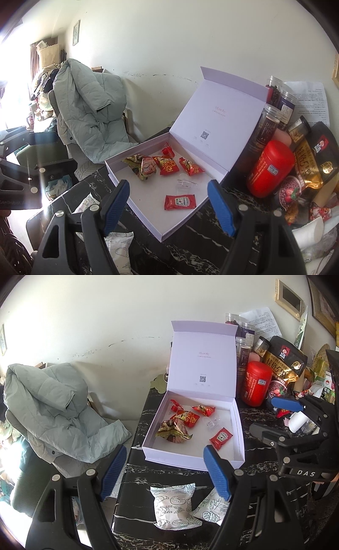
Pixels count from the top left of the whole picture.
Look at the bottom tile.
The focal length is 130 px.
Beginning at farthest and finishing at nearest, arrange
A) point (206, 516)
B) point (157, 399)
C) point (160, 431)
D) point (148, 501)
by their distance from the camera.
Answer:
1. point (157, 399)
2. point (160, 431)
3. point (148, 501)
4. point (206, 516)

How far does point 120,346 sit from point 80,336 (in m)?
0.26

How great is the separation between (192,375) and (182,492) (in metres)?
0.33

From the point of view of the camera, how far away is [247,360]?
0.37 m

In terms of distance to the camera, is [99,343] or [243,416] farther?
[99,343]

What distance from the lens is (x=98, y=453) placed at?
56.9 cm

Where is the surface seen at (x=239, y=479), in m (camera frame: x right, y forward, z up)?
(0.047, 0.064, -0.044)

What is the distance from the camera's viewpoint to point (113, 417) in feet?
2.93

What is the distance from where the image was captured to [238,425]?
309 millimetres

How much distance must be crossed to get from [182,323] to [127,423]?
650 mm

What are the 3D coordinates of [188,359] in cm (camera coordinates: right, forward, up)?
(7.6, 40.2, 16.7)

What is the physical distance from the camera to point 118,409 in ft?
2.72

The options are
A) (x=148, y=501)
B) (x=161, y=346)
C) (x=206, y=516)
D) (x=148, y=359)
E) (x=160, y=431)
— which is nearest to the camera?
(x=206, y=516)

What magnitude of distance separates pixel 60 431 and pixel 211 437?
60.9 centimetres

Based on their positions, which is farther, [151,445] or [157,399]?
[157,399]

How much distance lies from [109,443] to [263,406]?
0.74 m

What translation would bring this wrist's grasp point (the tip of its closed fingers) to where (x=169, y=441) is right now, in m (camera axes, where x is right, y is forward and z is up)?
(0.011, 0.207, -0.047)

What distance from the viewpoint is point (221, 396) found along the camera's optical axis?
0.38m

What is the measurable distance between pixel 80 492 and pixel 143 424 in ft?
1.14

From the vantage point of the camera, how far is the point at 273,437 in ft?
0.33

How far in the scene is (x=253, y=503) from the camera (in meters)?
0.18

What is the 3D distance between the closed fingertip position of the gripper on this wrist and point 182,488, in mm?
159

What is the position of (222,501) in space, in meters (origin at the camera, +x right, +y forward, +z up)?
(0.105, 0.177, -0.166)

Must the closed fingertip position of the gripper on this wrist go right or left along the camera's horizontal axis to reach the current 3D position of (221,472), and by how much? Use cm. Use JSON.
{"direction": "right", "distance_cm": 3.9}

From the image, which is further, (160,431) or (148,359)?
(148,359)

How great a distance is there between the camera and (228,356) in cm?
36.9

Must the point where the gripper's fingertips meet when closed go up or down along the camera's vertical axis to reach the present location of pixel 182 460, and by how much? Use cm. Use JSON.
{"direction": "down", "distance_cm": 7.2}
